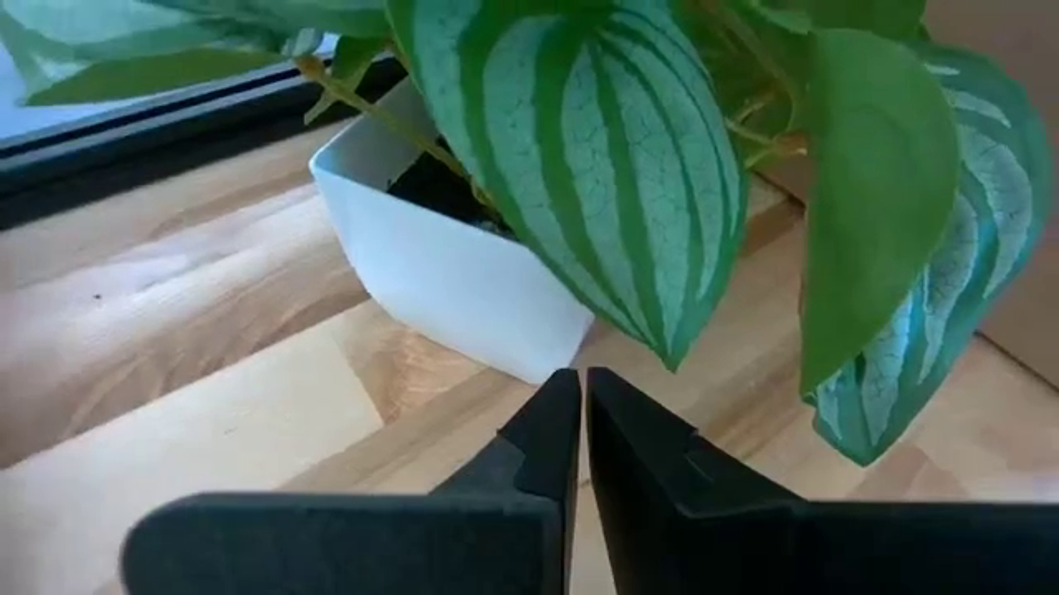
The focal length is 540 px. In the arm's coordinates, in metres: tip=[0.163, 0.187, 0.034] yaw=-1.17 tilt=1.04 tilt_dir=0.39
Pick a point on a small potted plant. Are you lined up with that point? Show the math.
Small potted plant: at (449, 266)
Where the gripper would land if lowered vertically: (584, 395)
Offset right in the image: about -0.033 m
Offset up in the image: about 0.045 m
Image right, in the arm's axes = (cos(yaw), sin(yaw)) = (cos(-1.17), sin(-1.17)) = (0.390, -0.921)
Image up, in the arm's axes = (-sin(yaw), cos(yaw)) = (0.921, 0.390)
Move = offset right * image right + offset up * image up = -0.033 * (0.390, -0.921) + 0.045 * (0.921, 0.390) = (0.029, 0.048) m
New position = tip + move = (0.163, 0.187) + (0.029, 0.048) = (0.192, 0.235) m
Length of the move = sqrt(0.029^2 + 0.048^2) = 0.056 m
Lined up (within 0.02 m)? 0.056 >= 0.02, so no
